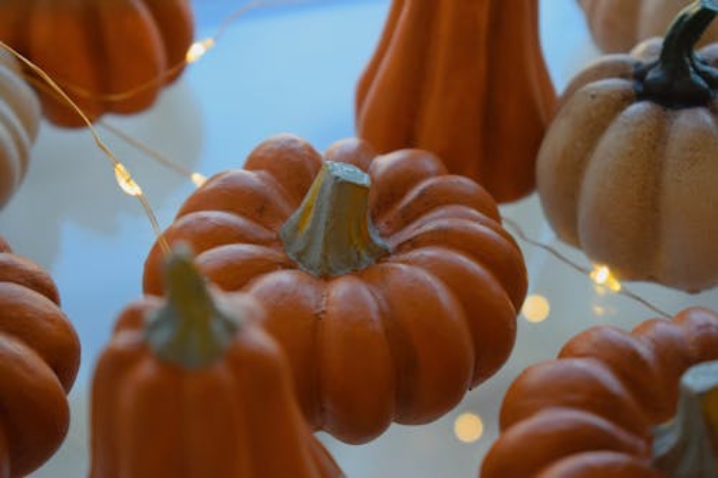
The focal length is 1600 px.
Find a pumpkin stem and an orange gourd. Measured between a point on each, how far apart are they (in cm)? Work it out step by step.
Pumpkin stem: at (188, 317), depth ≈ 22.0 cm
Orange gourd: at (362, 276), depth ≈ 29.6 cm
Gap in the image plane ≈ 2.4 cm
Depth gap = 29.6 - 22.0 = 7.6 cm
Distance = sqrt(gap in the image plane^2 + depth gap^2) = sqrt(2.4^2 + 7.6^2) = 8.0 cm
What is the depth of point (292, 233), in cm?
30.2
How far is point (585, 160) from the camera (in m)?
0.33
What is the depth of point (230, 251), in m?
0.29
